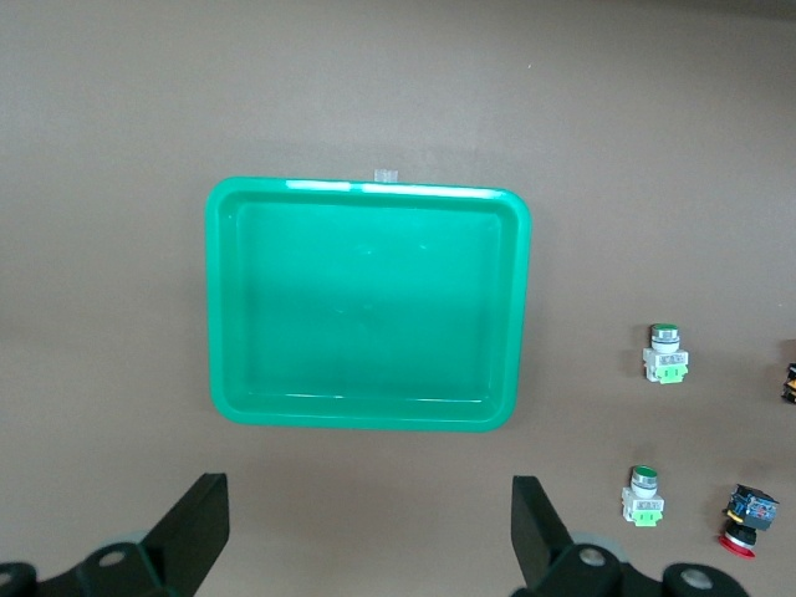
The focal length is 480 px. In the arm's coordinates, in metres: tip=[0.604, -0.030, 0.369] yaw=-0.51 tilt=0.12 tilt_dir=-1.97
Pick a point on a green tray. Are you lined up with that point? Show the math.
Green tray: pixel (368, 305)
Spot straight below the gripper: (388, 290)
Offset right in the picture: about -0.022 m
Offset up in the picture: about -0.016 m
Picture right, in the arm's axes = (cos(yaw), sin(yaw)) = (cos(-0.51), sin(-0.51)) = (0.873, -0.488)
Picture up, in the arm's axes = (-sin(yaw), cos(yaw)) = (0.488, 0.873)
Move = offset right * picture right + offset up * picture up = -0.022 * (0.873, -0.488) + (-0.016) * (0.488, 0.873) = (-0.027, -0.003) m
Goal = tip + move = (0.604, -0.030) + (-0.027, -0.003) = (0.577, -0.033) m
Distance to move = sqrt((-0.027)^2 + (-0.003)^2) = 0.027 m
Lined up (within 0.02 m)? 0.027 >= 0.02, so no
